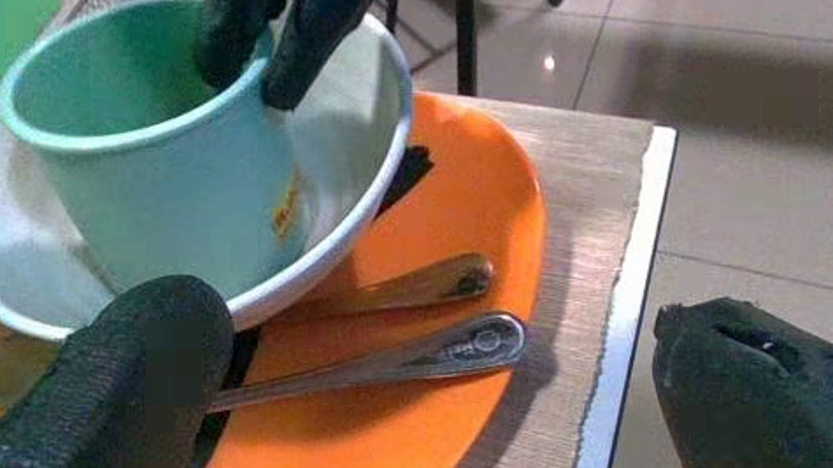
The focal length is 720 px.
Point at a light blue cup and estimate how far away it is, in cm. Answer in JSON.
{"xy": [172, 172], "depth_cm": 19.7}
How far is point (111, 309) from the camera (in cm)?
8.4
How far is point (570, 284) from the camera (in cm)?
25.4
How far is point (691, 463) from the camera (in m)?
0.090
